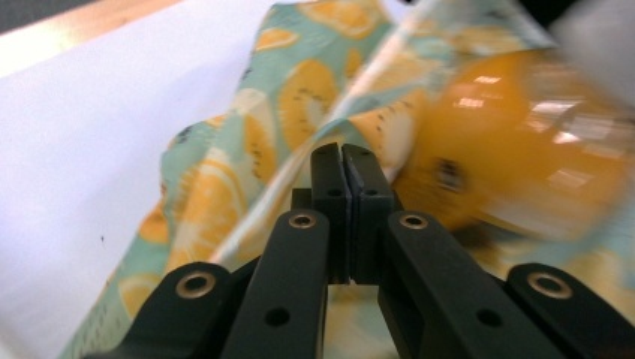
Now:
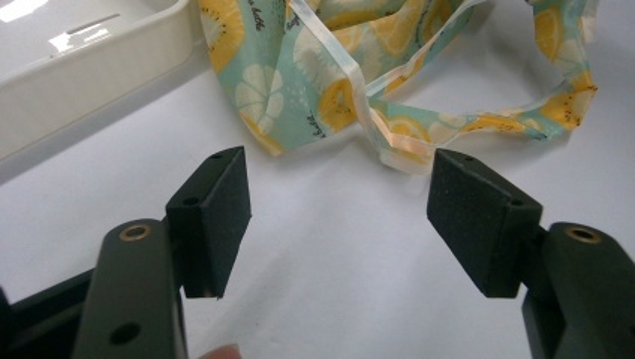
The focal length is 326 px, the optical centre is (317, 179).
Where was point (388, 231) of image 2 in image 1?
out of view
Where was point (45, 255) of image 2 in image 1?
out of view
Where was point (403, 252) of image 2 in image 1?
out of view
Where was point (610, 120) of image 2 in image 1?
out of view
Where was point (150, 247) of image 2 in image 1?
on the gripper
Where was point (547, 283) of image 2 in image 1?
on the gripper
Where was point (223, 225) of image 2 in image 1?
on the gripper
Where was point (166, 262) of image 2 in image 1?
on the gripper
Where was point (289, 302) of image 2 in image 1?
out of view
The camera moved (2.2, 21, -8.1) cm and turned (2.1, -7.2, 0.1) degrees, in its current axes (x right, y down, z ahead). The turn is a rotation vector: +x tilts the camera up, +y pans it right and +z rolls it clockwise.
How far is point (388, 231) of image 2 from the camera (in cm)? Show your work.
Match in image 1: out of view, so can't triangulate
Estimated depth ≈ 16.7 cm
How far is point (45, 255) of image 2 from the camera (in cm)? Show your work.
Match in image 1: out of view, so can't triangulate
Estimated depth ≈ 14.1 cm
